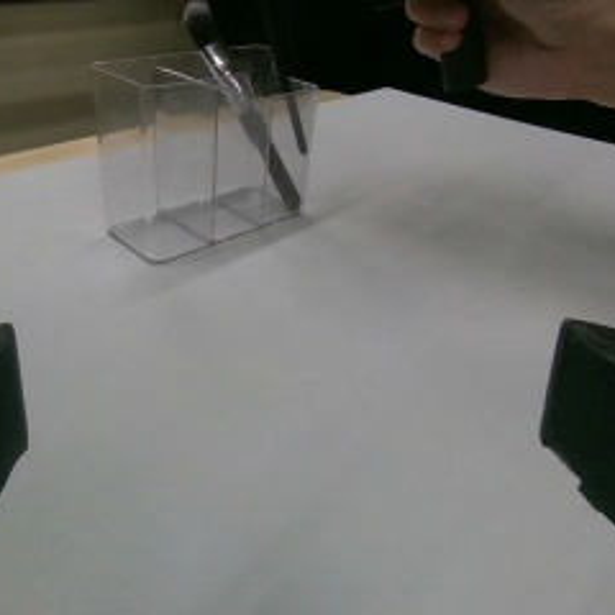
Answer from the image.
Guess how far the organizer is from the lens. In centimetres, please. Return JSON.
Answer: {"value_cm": 30.0}
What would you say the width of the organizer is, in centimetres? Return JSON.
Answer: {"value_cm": 13.0}
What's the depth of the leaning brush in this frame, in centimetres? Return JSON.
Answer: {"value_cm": 31.1}
